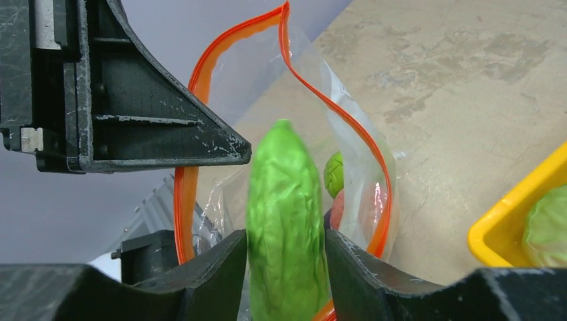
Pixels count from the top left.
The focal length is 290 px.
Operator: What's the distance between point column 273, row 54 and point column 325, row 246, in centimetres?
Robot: about 54.0 cm
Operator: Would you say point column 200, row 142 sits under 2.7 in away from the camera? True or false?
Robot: false
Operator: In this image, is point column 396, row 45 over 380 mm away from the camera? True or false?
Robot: true
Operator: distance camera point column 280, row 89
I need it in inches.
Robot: about 23.1 in
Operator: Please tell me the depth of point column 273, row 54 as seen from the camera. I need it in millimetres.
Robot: about 605 mm
